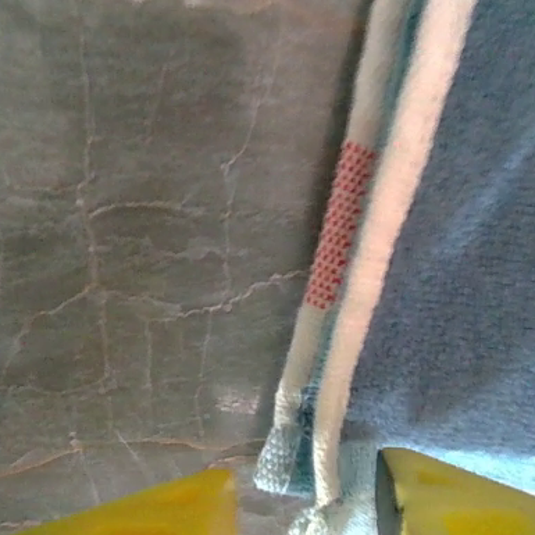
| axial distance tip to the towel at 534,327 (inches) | 1.0 |
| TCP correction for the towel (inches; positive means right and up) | [+1.8, +0.6] |
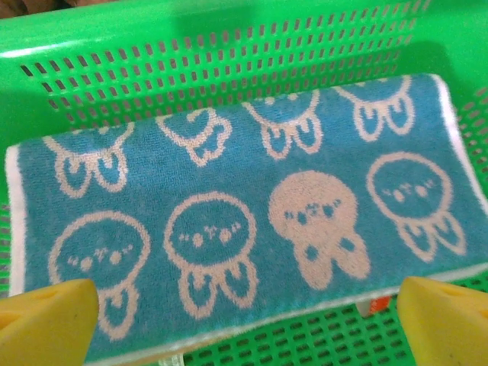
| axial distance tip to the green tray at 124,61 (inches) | 4.3 |
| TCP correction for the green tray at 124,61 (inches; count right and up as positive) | [-2.7, +2.4] |
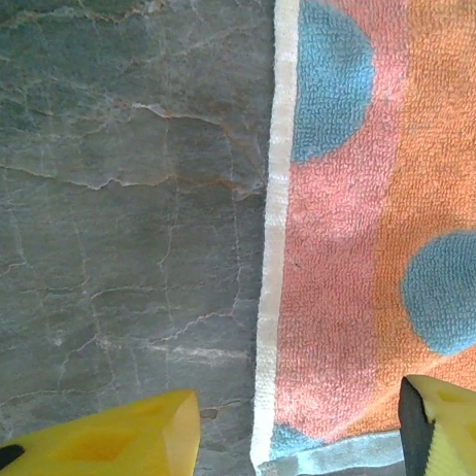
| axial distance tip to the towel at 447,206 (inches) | 2.3 |
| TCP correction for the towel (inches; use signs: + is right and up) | [+1.9, +1.0] |
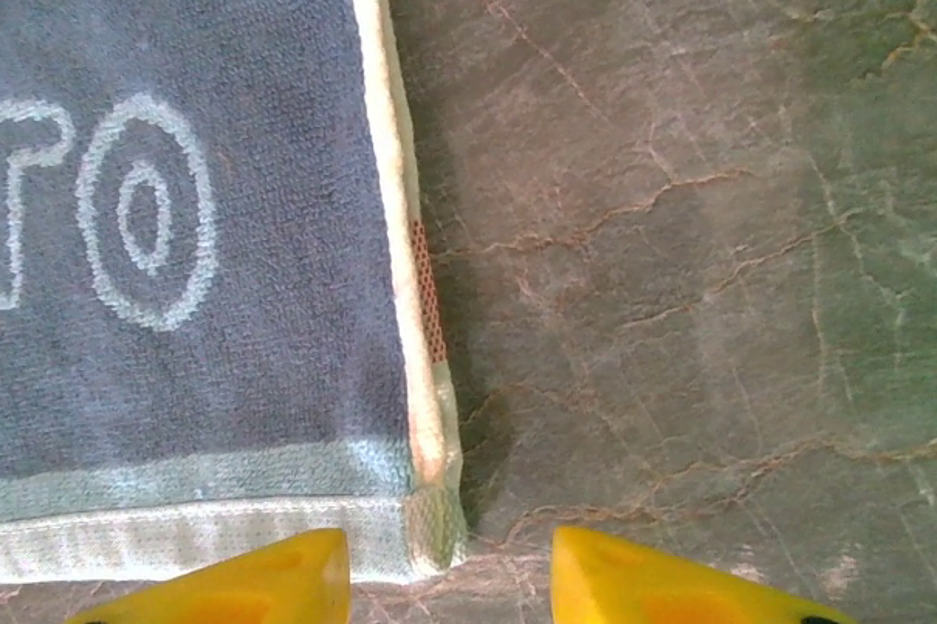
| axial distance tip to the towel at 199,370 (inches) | 2.0 |
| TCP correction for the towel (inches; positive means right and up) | [-2.2, +0.1] |
